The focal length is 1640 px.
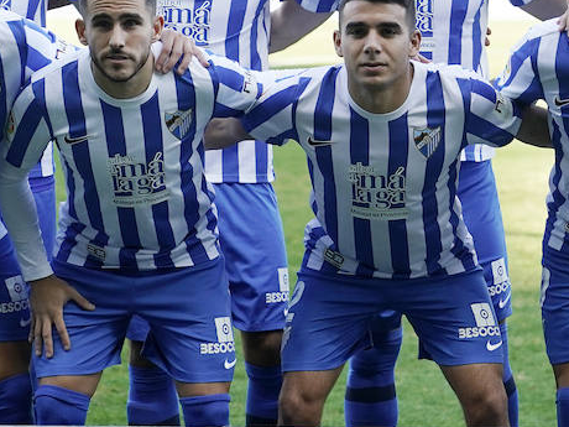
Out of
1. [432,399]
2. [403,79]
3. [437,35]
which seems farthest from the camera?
[432,399]

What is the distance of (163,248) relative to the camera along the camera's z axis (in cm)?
431

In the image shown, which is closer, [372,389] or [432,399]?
[372,389]

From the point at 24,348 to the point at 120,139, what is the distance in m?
0.67

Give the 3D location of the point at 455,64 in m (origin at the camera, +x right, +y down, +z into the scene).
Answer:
(0.52, -0.45, 4.94)

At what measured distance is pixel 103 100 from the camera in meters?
4.19

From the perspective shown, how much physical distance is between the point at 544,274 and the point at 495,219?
0.34 metres

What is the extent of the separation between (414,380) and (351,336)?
2091mm

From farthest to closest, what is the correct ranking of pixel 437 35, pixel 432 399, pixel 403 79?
1. pixel 432 399
2. pixel 437 35
3. pixel 403 79

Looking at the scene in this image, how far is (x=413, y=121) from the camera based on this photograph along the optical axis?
4177 millimetres

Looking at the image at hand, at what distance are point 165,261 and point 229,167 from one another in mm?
642

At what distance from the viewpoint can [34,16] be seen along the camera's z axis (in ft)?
16.5

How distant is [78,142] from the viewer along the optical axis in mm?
4206

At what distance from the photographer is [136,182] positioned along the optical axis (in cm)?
423

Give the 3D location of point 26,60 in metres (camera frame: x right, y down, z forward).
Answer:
(-0.67, -0.40, 4.31)

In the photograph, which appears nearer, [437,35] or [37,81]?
[37,81]

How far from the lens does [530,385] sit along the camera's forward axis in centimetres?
622

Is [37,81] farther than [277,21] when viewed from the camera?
No

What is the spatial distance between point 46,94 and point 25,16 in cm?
80

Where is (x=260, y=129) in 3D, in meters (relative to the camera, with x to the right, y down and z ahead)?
(-0.06, -0.22, 4.31)

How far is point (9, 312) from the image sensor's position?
441 cm

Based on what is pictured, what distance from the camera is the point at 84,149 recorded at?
421cm

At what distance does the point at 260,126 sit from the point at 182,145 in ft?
0.71
